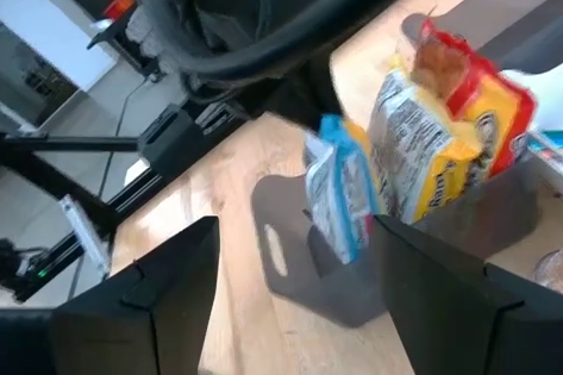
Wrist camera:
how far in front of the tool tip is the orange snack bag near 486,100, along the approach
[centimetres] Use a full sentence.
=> For the fingertips to be even with the orange snack bag near 486,100, the arm must advance 13 centimetres.
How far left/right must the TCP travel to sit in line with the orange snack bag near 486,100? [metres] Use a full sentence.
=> Seen from the wrist camera, the orange snack bag near 486,100 is offset from the fingertips by 0.12 metres to the right.
